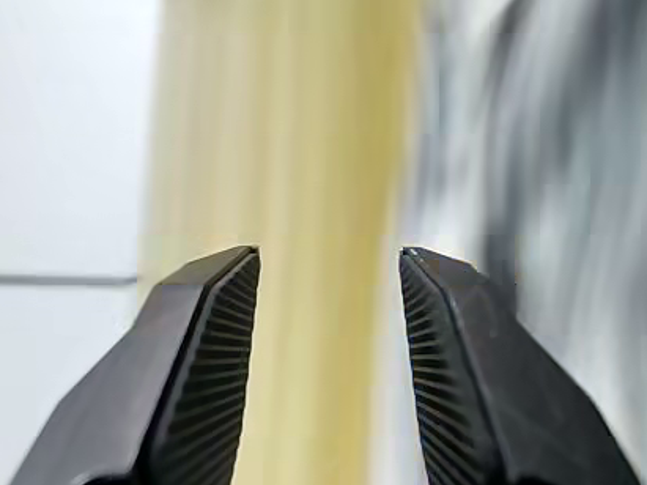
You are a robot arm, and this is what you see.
depth to the spot at [463, 74]: 7.2 inches
nearest pick (the spot at [435, 255], the spot at [606, 432]): The spot at [606, 432]
camera-to-spot at [60, 460] distance: 2.2 inches
measured distance the spot at [98, 378] to the spot at [427, 378]: 1.9 inches
camera range to the spot at [98, 378]: 2.5 inches
camera-to-spot at [471, 328] distance: 2.6 inches
sensor-to-spot at [427, 378] distance: 3.0 inches
